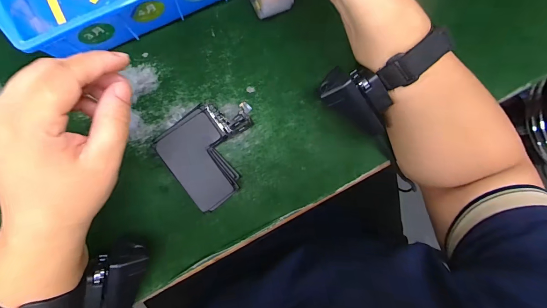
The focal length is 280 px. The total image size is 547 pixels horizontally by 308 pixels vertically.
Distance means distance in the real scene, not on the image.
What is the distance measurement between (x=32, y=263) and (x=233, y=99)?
0.646 feet

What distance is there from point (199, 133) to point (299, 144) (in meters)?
0.10

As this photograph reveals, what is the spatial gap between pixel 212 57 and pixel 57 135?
0.17 metres

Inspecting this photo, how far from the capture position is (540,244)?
21.0 centimetres

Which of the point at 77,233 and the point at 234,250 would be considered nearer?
the point at 77,233

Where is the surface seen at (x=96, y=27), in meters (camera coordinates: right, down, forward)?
(-0.148, -0.105, 0.237)

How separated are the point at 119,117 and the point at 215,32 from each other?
0.499 ft

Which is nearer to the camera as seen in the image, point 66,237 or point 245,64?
point 66,237

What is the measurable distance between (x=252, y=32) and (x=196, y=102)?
0.308 ft

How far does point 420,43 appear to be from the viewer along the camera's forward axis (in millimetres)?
215

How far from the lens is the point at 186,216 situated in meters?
0.28

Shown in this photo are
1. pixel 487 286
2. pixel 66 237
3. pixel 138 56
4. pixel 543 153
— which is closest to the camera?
pixel 66 237

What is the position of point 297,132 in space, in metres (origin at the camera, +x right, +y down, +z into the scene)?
(0.025, -0.022, 0.294)

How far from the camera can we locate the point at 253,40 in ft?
0.96

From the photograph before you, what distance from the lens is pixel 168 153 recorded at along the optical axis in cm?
25.0

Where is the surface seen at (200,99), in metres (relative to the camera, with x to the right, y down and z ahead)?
(-0.072, -0.054, 0.283)

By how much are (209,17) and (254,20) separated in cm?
4.6

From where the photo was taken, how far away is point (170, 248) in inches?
10.74

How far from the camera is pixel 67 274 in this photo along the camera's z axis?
18.7cm

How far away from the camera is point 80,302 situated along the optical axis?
0.21m

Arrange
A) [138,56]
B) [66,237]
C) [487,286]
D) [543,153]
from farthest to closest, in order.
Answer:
1. [543,153]
2. [138,56]
3. [487,286]
4. [66,237]

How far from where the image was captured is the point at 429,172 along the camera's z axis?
27.9cm

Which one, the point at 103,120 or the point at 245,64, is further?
the point at 245,64
